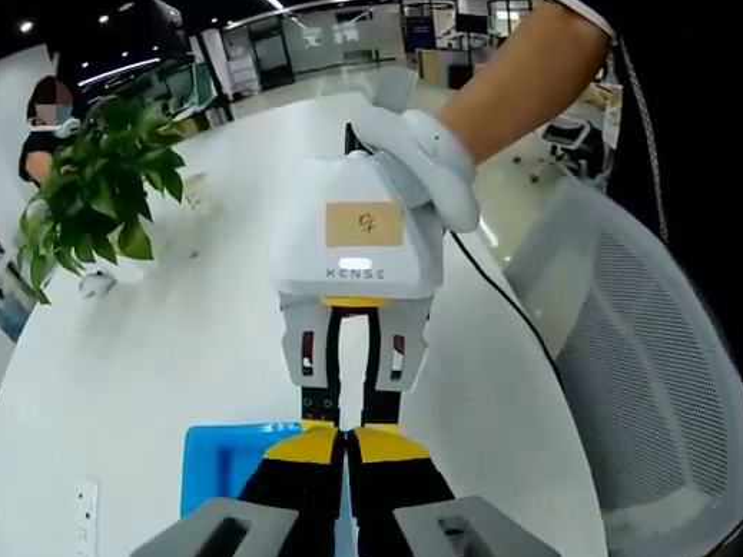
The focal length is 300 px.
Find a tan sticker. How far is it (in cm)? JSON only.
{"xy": [355, 225], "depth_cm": 9.9}
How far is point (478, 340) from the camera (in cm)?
30.9
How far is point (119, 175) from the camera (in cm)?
33.3
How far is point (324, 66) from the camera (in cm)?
475.2
